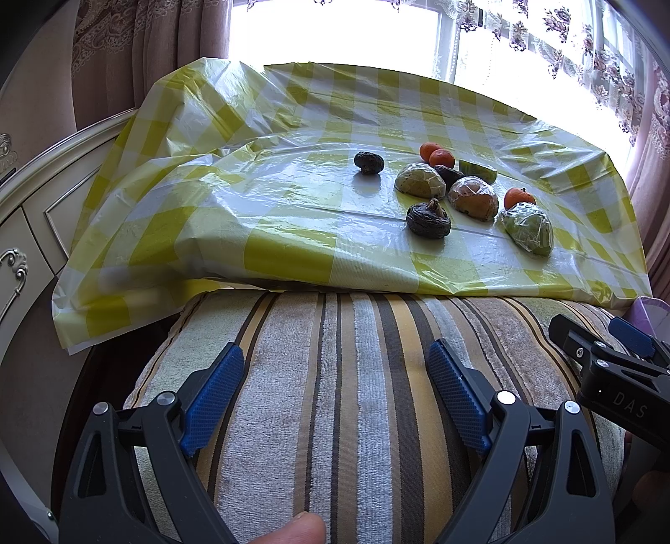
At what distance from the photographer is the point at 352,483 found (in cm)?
7.0

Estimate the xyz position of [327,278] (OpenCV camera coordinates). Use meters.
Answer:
(-0.006, 0.000, 0.163)

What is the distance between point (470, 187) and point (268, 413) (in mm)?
278

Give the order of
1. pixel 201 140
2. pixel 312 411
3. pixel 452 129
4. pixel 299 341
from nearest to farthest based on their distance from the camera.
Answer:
pixel 312 411
pixel 299 341
pixel 201 140
pixel 452 129

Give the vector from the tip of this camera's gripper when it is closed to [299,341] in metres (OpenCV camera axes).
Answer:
(-0.019, -0.002, -0.001)

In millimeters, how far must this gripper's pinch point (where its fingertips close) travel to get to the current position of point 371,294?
46

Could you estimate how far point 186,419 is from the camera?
2.46 inches

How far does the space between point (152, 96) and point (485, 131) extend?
72.2 centimetres

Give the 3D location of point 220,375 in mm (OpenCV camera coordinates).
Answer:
(-45, 38, 89)

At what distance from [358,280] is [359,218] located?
7.9 cm

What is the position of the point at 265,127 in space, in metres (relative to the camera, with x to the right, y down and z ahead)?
(-0.140, -0.300, 0.436)

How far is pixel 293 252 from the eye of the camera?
162mm

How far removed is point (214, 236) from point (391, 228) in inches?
5.57

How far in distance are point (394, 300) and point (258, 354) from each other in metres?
0.086

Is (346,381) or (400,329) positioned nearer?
(346,381)

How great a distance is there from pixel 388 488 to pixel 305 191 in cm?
25.4

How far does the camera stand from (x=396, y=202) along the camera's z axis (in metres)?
0.254

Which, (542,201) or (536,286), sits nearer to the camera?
(536,286)

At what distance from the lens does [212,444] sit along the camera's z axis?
0.078 meters

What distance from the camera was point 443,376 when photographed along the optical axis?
0.325ft

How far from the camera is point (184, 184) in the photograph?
210 mm

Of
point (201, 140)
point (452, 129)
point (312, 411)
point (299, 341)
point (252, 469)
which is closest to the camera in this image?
point (252, 469)

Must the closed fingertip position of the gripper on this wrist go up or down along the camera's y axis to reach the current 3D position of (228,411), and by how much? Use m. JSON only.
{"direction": "down", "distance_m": 0.022}

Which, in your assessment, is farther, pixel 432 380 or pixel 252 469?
pixel 432 380

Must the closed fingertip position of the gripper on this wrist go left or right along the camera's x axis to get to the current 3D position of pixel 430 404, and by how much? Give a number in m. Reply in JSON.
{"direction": "right", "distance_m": 0.041}

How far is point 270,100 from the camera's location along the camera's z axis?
449 mm

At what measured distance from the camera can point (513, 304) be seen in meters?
0.156
